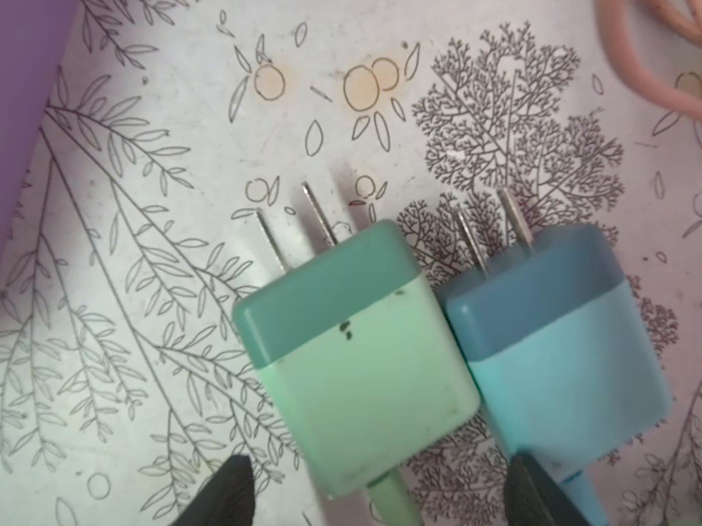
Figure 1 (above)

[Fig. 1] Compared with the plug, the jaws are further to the left in the image.
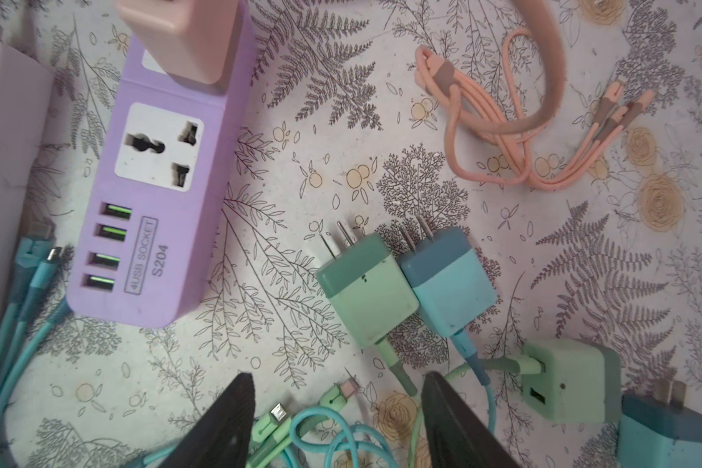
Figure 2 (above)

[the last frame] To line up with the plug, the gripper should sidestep right.
